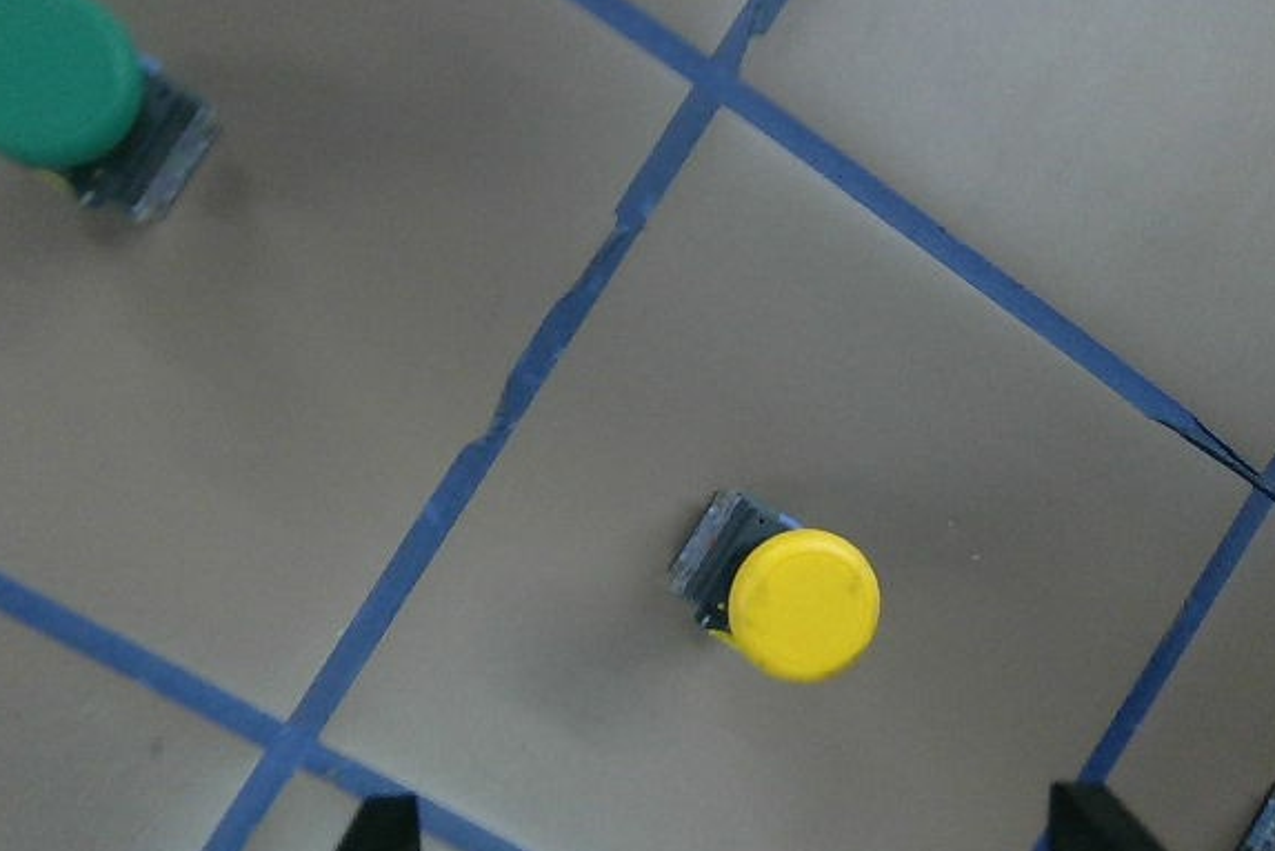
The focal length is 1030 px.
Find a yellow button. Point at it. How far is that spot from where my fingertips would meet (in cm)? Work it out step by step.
Where the fingertips would meet: at (729, 819), depth ≈ 16.0 cm
Yellow button: at (807, 601), depth ≈ 26.0 cm
Ahead = object depth − fingertip depth = 26.0 − 16.0 = 10.0 cm
Right of the fingertips ≈ 2.7 cm
Down from the fingertips ≈ -1.8 cm
Total distance = √(ahead² + right² + down²) = √(10.0² + 2.7² + (-1.8)²) = 10.5 cm
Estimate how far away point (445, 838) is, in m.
0.32
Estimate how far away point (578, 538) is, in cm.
31.6
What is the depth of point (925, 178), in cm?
32.8
